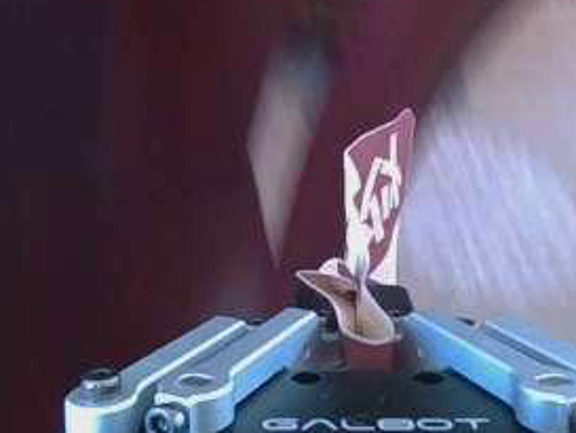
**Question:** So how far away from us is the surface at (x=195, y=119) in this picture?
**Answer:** 90.9 centimeters

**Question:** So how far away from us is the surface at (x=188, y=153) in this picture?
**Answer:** 95.2 centimeters

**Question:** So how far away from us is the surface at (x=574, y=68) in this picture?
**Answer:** 149.6 centimeters

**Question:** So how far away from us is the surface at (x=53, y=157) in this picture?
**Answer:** 87.2 centimeters

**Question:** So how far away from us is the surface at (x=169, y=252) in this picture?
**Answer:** 93.6 centimeters

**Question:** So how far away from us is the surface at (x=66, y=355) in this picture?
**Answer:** 84.0 centimeters

